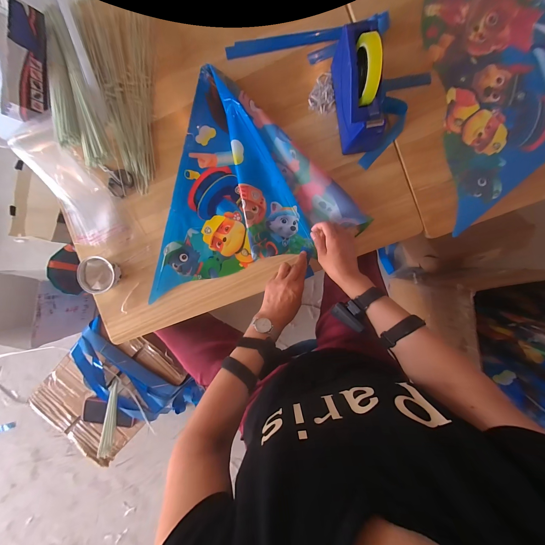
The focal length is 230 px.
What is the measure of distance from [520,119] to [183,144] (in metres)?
0.780

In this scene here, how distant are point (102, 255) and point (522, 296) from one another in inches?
45.92

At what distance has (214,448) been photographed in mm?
342

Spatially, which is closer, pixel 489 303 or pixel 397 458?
pixel 397 458

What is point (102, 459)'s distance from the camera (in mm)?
793

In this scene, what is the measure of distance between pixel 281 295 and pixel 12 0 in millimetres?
783

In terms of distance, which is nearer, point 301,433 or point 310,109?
point 301,433

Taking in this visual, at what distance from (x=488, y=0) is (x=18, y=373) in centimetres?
216.0

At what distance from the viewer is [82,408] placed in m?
0.797

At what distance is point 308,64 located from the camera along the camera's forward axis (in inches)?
21.60

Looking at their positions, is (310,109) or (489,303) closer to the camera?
(310,109)

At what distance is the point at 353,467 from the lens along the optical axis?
214mm

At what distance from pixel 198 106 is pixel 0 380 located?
5.110 feet

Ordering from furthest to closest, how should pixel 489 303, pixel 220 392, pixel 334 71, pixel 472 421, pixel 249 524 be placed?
pixel 489 303
pixel 334 71
pixel 220 392
pixel 472 421
pixel 249 524

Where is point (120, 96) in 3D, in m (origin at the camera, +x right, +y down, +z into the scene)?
(-0.348, -0.402, 0.533)

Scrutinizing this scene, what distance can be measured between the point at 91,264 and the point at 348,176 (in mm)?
626

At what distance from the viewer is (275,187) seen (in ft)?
1.754

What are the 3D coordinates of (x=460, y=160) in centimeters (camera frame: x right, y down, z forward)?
(42.9, -25.6, 53.0)

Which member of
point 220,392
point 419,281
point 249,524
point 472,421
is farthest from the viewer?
point 419,281

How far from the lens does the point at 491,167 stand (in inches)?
21.11

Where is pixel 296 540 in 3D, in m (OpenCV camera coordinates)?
(0.018, 0.201, 0.174)

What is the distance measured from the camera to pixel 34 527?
46.01 inches

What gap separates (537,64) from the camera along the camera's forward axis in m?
0.538
